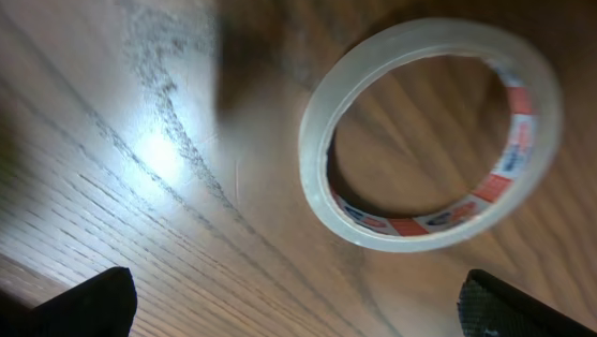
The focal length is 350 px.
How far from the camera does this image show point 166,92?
122mm

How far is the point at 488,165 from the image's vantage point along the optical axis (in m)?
0.144

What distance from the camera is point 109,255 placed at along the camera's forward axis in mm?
160

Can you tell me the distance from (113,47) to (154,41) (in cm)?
1.4

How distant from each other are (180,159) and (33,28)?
6.3 cm

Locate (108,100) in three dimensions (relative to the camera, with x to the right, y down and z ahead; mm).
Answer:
(-68, -24, 122)

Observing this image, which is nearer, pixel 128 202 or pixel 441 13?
pixel 441 13

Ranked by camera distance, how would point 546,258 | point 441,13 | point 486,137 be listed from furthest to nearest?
point 546,258, point 486,137, point 441,13

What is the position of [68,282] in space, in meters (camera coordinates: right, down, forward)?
(-0.114, 0.056, 0.169)

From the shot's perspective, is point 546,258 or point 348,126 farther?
point 546,258

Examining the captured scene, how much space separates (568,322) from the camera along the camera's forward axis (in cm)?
6.6

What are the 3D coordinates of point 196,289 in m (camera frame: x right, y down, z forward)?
(-0.051, 0.061, 0.175)

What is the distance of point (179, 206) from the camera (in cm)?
14.8

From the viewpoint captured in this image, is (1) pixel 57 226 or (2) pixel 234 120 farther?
(1) pixel 57 226

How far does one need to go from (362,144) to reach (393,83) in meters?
0.026

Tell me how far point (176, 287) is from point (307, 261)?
67mm

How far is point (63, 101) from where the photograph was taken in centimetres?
12.2

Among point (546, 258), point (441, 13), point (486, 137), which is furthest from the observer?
point (546, 258)

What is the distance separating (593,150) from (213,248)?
0.167 meters

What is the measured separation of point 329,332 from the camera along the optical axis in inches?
7.77

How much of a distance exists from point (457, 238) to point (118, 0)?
0.154 metres

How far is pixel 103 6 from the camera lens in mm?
107

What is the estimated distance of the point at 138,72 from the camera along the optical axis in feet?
0.387
